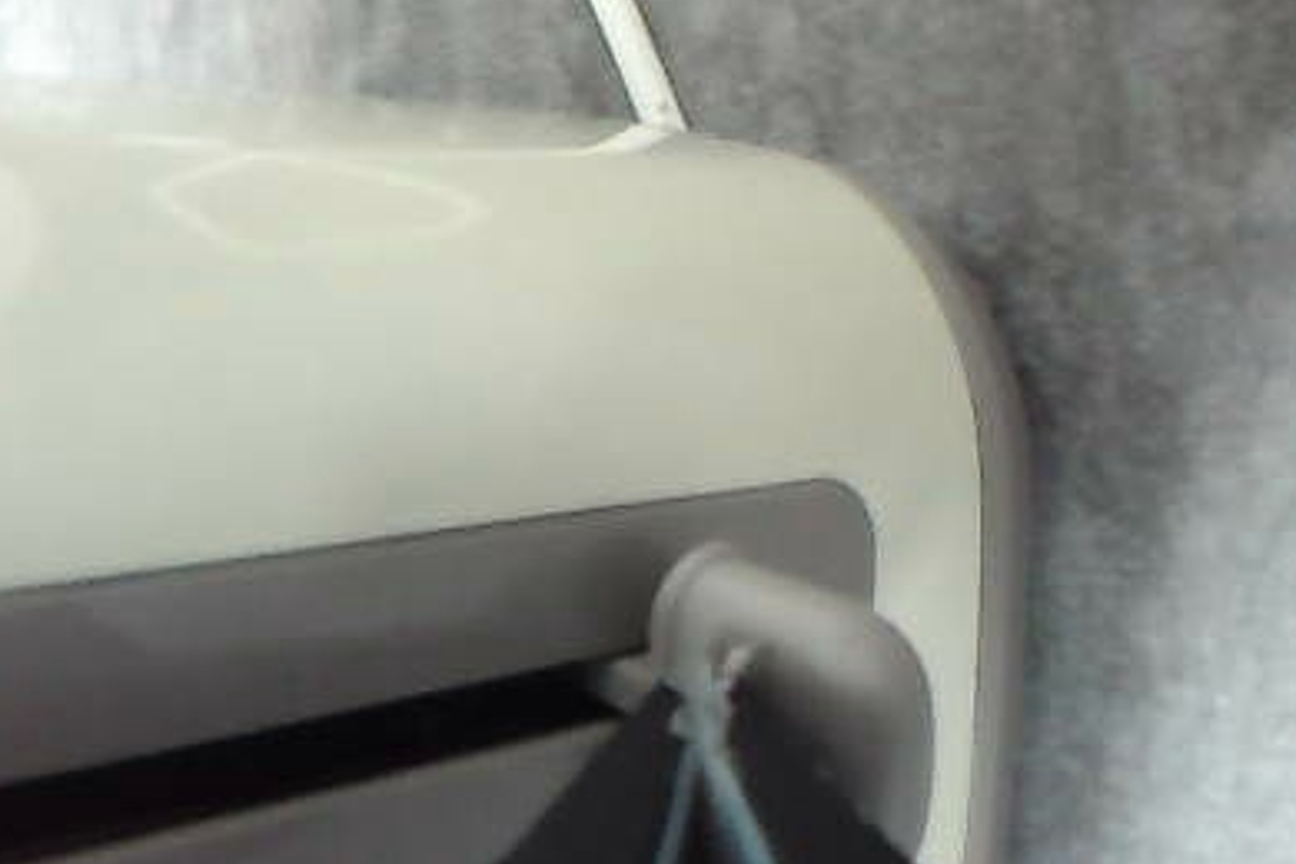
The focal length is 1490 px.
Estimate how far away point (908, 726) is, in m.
0.137
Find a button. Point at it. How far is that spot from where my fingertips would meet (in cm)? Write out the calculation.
Where the fingertips would meet: at (729, 709), depth ~ 13.4 cm
Button: at (789, 643), depth ~ 13.9 cm
Forward = object depth - fingertip depth = 13.9 - 13.4 = 0.5 cm
Right of the fingertips ~ 0.6 cm
Down from the fingertips ~ -0.5 cm
Total distance = sqrt(forward**2 + right**2 + down**2) = sqrt(0.5**2 + 0.6**2 + (-0.5)**2) = 0.9 cm
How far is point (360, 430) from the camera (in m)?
0.131
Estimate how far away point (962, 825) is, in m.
0.196
